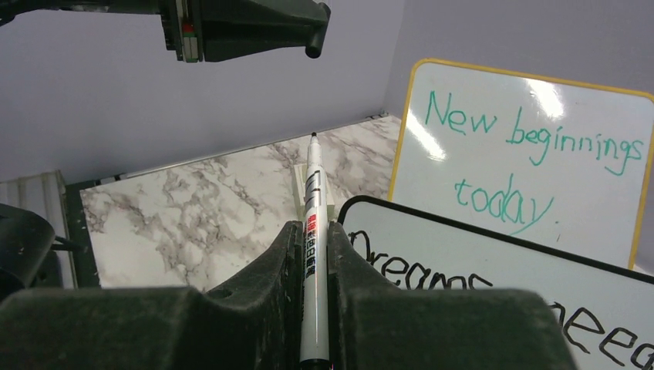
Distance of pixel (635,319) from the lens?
9.6 in.

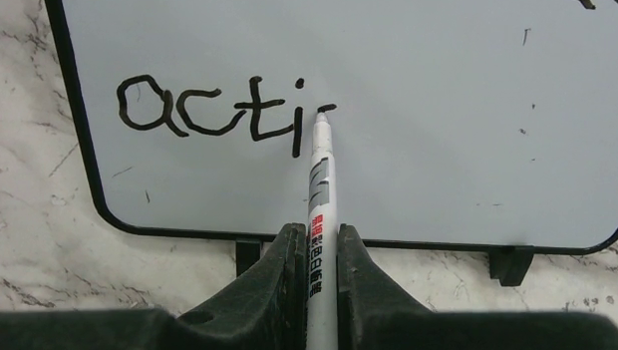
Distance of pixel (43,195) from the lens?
10.1 in.

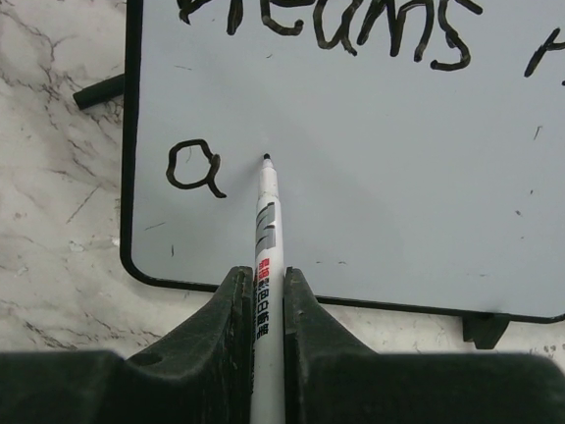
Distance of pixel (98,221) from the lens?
10.2 in.

